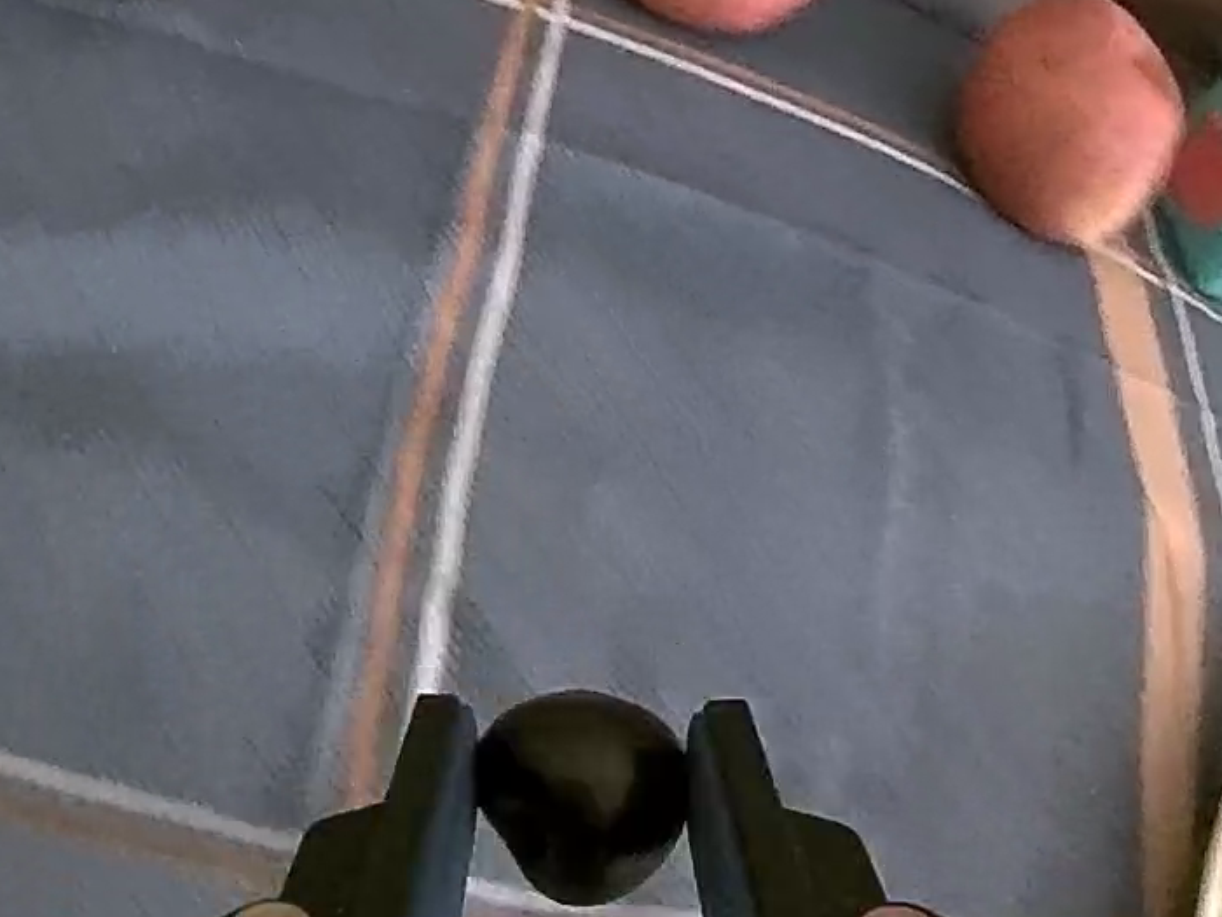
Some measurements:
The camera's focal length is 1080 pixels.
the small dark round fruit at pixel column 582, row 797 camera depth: 4.5 in
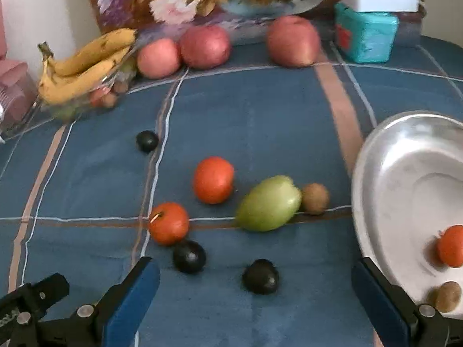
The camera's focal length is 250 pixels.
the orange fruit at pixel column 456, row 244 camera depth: 5.7 in
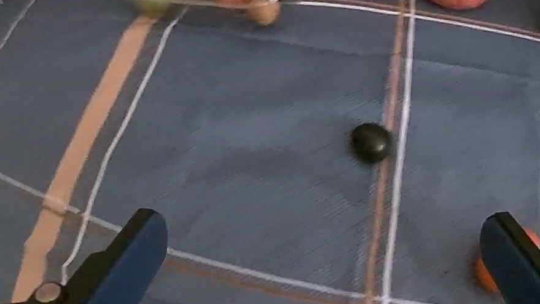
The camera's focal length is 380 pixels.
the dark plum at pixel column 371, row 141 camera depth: 9.0 in
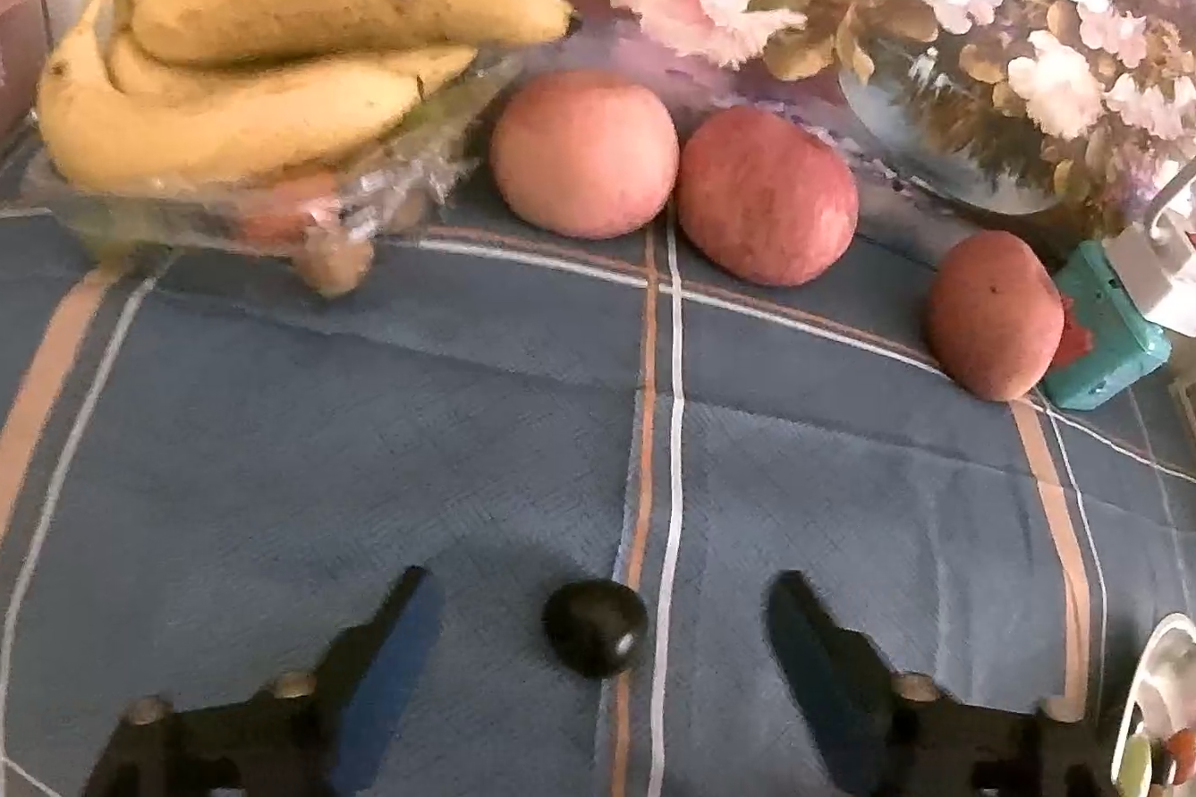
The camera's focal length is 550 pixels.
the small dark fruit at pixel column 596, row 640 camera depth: 4.8 in
